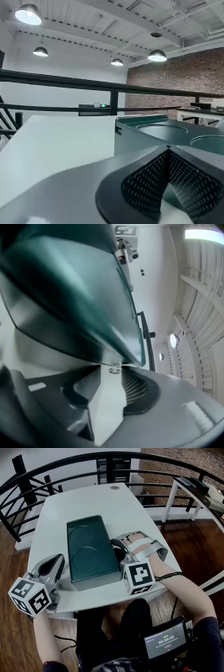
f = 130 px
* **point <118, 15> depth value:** 225 cm.
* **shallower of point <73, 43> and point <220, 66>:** Point <220, 66>.
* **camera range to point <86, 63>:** 496 cm.
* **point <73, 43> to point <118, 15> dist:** 283 cm.
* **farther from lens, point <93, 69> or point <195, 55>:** Point <93, 69>.
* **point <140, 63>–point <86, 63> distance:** 213 cm.
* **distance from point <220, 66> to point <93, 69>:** 447 cm.
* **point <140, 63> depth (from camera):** 472 cm.
